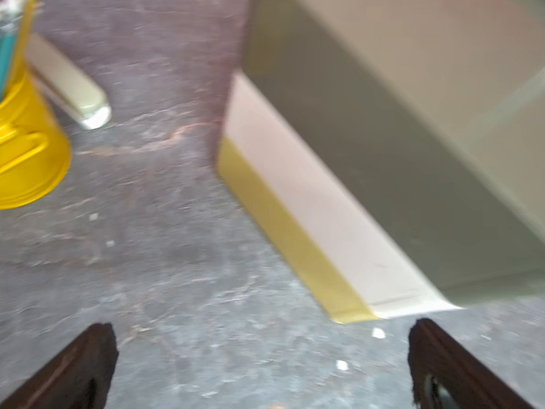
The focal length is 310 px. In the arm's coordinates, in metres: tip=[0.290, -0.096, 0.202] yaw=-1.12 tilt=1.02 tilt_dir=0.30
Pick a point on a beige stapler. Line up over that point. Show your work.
Beige stapler: pixel (73, 88)
Where the gripper would land: (204, 347)
Offset right in the picture: about -0.146 m
Offset up in the picture: about 0.201 m
Picture right, in the arm's axes = (cos(yaw), sin(yaw)) = (cos(-1.12), sin(-1.12)) = (0.436, -0.900)
Picture up, in the arm's axes = (-sin(yaw), cos(yaw)) = (0.900, 0.436)
Move = offset right * picture right + offset up * picture up = -0.146 * (0.436, -0.900) + 0.201 * (0.900, 0.436) = (0.117, 0.219) m
New position = tip + move = (0.290, -0.096) + (0.117, 0.219) = (0.407, 0.123) m
Length of the move = sqrt(0.117^2 + 0.219^2) = 0.248 m
Already lined up (within 0.02 m)? 0.248 >= 0.02, so no
